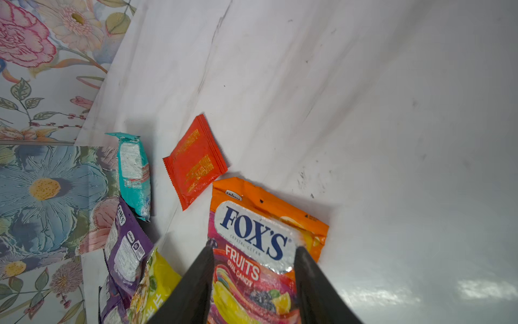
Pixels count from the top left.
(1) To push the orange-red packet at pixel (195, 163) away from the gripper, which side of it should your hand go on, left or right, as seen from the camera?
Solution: right
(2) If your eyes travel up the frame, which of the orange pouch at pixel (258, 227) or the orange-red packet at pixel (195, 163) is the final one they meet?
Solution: the orange-red packet
